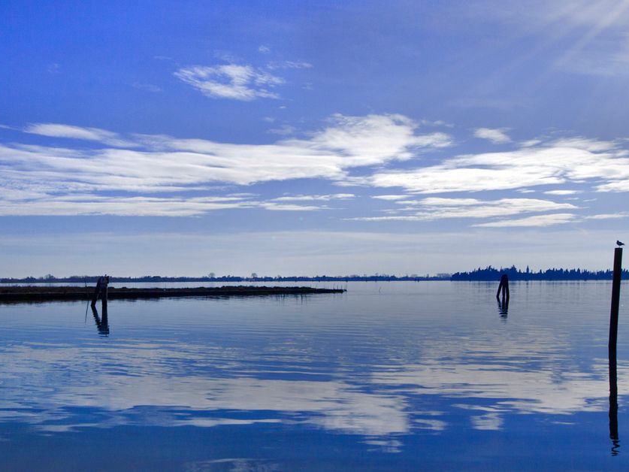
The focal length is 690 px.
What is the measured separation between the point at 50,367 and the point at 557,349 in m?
21.9

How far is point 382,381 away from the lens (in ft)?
71.7

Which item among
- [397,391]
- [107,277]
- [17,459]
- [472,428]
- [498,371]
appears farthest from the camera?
[107,277]

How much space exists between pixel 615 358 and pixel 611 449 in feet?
53.4

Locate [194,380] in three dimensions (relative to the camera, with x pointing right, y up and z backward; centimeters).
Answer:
(-384, -462, -2191)

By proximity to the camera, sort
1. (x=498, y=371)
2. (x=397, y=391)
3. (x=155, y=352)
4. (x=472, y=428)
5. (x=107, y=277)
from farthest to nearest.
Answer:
1. (x=107, y=277)
2. (x=155, y=352)
3. (x=498, y=371)
4. (x=397, y=391)
5. (x=472, y=428)

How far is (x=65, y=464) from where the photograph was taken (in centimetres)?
1279

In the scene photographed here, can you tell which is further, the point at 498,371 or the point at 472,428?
the point at 498,371

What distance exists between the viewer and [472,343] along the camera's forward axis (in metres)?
34.3

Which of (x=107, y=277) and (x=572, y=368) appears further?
(x=107, y=277)

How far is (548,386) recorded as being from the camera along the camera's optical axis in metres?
21.3

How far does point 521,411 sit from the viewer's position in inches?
692

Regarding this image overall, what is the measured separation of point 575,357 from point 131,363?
18277mm

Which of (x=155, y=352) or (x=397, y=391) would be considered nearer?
(x=397, y=391)

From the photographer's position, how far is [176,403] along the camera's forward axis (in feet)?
59.9

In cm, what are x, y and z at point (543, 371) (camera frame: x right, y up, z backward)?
(816, -483, -2453)

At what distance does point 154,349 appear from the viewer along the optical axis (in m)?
31.2

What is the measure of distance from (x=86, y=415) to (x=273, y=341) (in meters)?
18.7

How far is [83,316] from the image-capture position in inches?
2154

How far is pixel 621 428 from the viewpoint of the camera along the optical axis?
1604cm

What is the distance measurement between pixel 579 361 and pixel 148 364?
17.0 metres

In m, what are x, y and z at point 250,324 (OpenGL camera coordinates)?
(-4.36, -6.02, -46.84)

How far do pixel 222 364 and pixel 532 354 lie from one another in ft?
44.5
